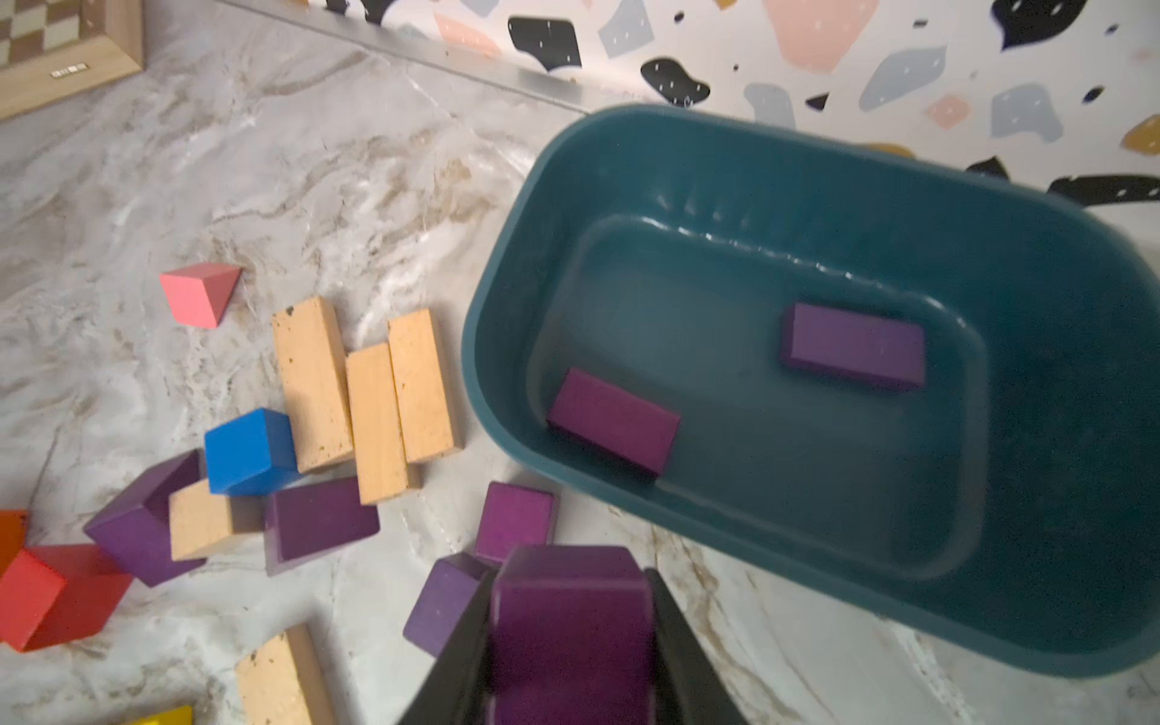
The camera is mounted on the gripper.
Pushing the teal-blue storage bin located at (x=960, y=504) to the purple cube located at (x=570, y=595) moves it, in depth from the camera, closer
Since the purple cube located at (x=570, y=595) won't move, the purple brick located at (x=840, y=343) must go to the left in the image to meet it.
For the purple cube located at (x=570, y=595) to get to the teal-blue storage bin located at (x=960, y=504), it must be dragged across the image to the right.
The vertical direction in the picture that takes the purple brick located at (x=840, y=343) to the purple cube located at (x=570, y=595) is down.
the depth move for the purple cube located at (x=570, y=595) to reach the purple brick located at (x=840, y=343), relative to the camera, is farther
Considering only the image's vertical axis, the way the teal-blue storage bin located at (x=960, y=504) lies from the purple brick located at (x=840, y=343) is down.
